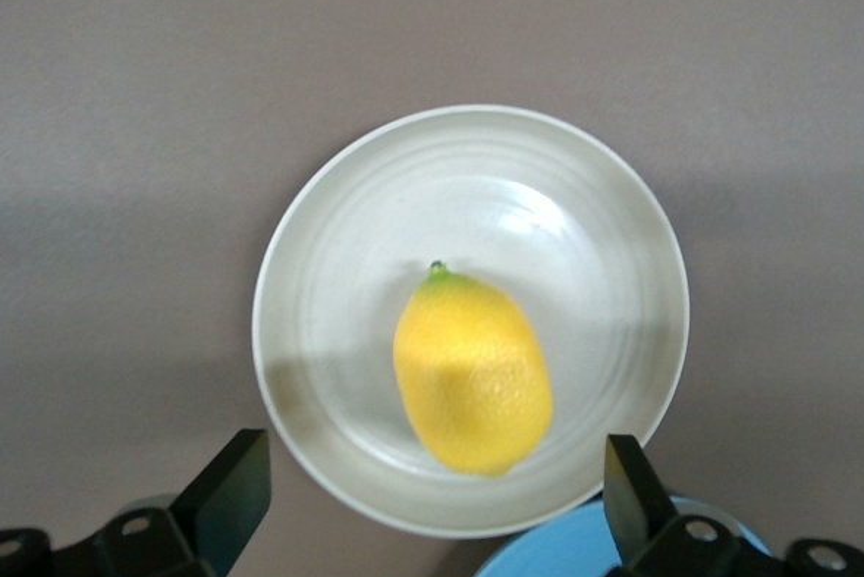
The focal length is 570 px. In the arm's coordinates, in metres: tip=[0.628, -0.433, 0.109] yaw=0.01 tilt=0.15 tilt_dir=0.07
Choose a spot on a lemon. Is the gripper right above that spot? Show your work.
Lemon: pixel (473, 372)
Where the gripper would land: (425, 398)
Offset right in the picture ≈ 0.017 m
Offset up in the picture ≈ 0.011 m
Picture right, in the arm's axes = (cos(yaw), sin(yaw)) = (cos(0.01), sin(0.01)) = (1.000, 0.010)
Picture up, in the arm's axes = (-sin(yaw), cos(yaw)) = (-0.010, 1.000)
Move = offset right × picture right + offset up × picture up = 0.017 × (1.000, 0.010) + 0.011 × (-0.010, 1.000) = (0.017, 0.011) m
Target = tip + move = (0.628, -0.433) + (0.017, 0.011) = (0.645, -0.422) m
Length of the move = √(0.017² + 0.011²) = 0.02025 m
Lined up (within 0.02 m)? 0.02025 ≥ 0.02, so no
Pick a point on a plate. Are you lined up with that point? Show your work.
Plate: pixel (586, 212)
Where the gripper would land: (425, 398)
Offset right in the picture ≈ 0.078 m
Offset up in the picture ≈ 0.069 m
Picture right, in the arm's axes = (cos(yaw), sin(yaw)) = (cos(0.01), sin(0.01)) = (1.000, 0.010)
Picture up, in the arm's axes = (-sin(yaw), cos(yaw)) = (-0.010, 1.000)
Move = offset right × picture right + offset up × picture up = 0.078 × (1.000, 0.010) + 0.069 × (-0.010, 1.000) = (0.077, 0.070) m
Target = tip + move = (0.628, -0.433) + (0.077, 0.070) = (0.705, -0.363) m
Length of the move = √(0.077² + 0.070²) = 0.104 m
Lined up (within 0.02 m)? 0.104 ≥ 0.02, so no
